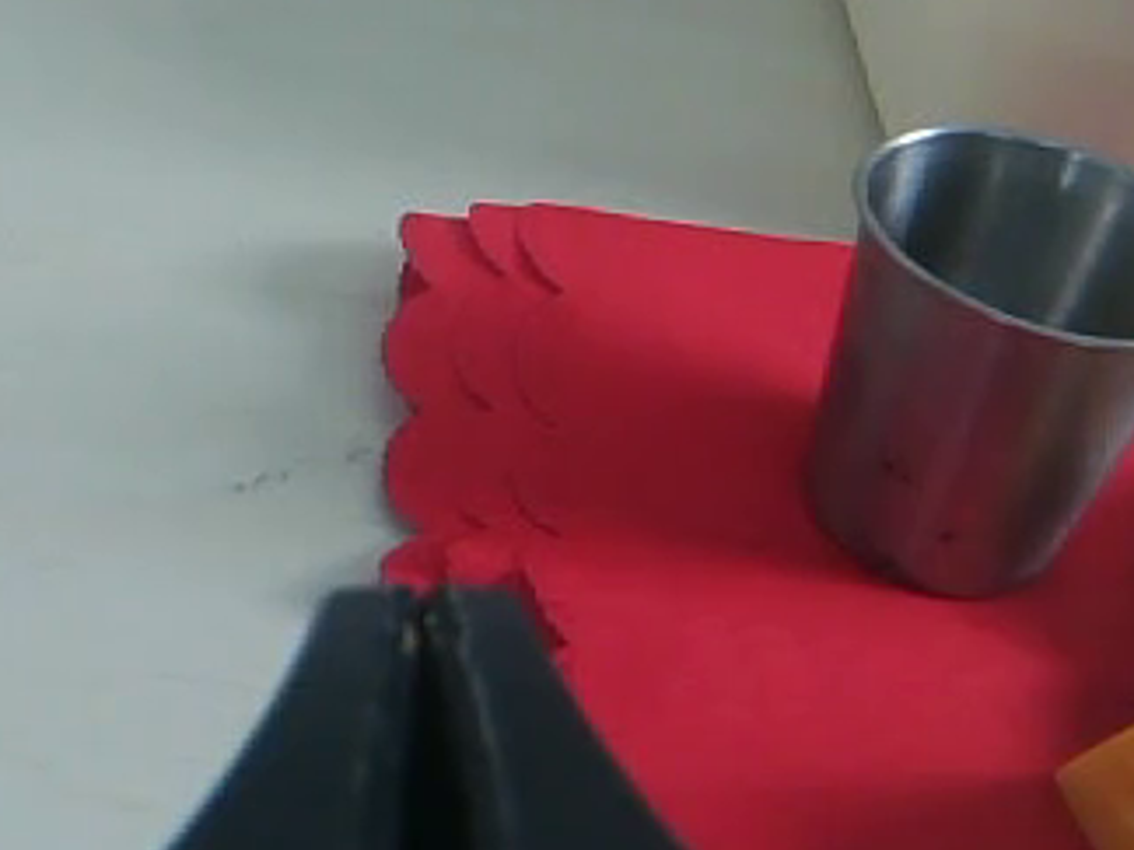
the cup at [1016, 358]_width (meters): 0.06
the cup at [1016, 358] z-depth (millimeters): 319
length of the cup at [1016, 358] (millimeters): 98
